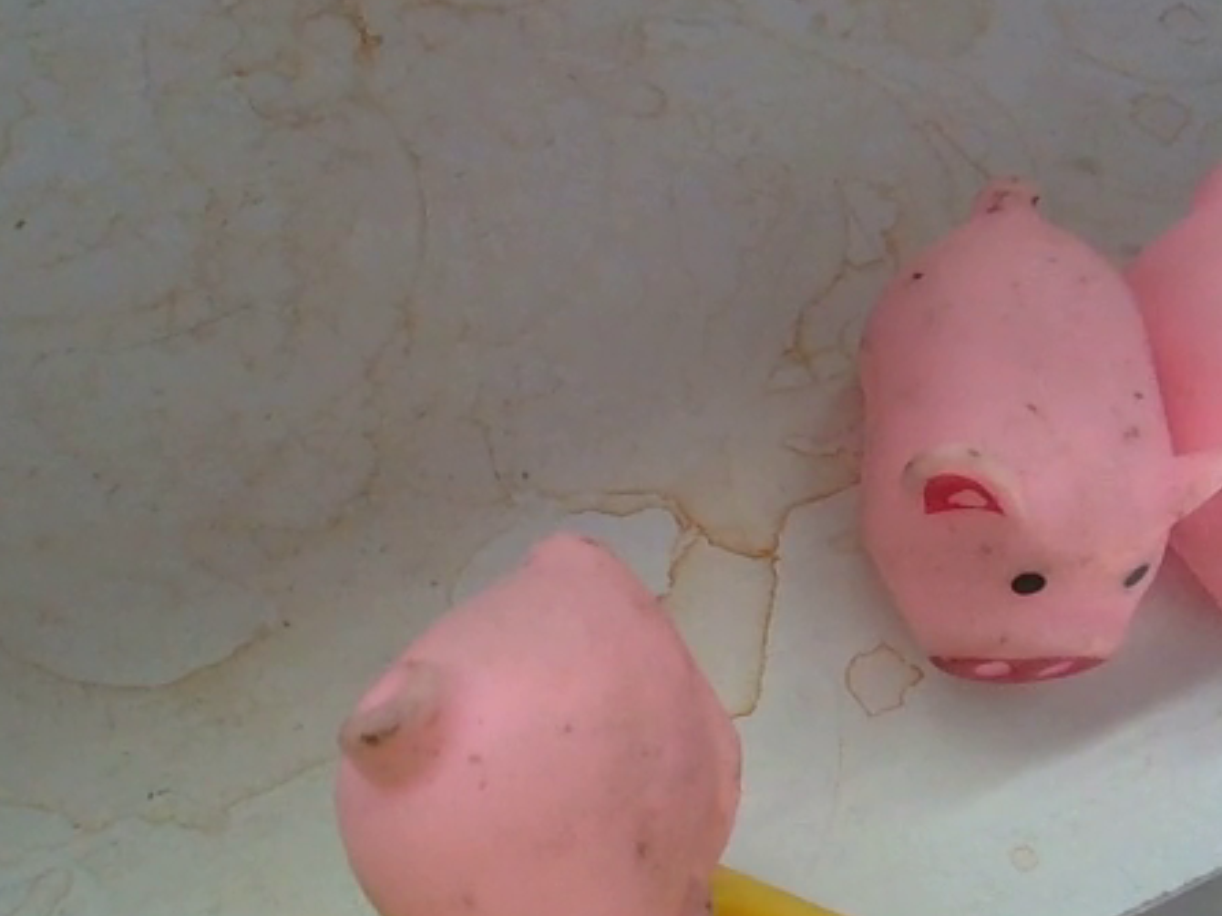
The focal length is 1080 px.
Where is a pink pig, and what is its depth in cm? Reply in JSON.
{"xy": [1023, 493], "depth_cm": 9.6}
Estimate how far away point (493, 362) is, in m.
0.13
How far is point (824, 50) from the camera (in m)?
0.14
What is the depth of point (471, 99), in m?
0.14
